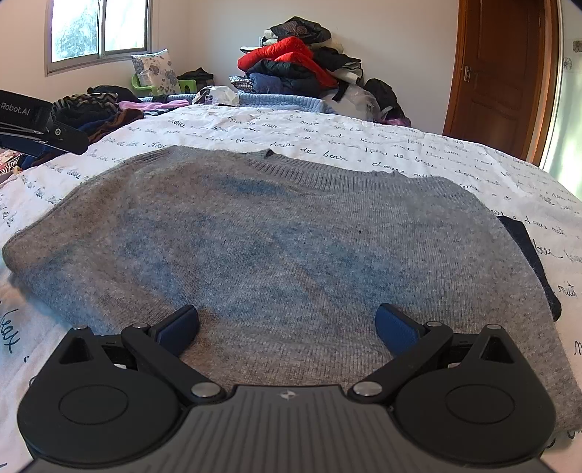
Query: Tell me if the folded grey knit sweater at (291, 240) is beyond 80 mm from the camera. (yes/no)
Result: Yes.
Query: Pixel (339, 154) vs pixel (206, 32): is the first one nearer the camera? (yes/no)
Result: Yes.
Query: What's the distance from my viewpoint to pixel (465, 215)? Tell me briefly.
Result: The estimated depth of pixel (465, 215) from the camera is 216 mm.
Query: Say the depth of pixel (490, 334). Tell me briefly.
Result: Pixel (490, 334) is at a depth of 71 mm.
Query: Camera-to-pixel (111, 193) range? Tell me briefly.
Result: Measured from the camera, pixel (111, 193) is 230 mm away.
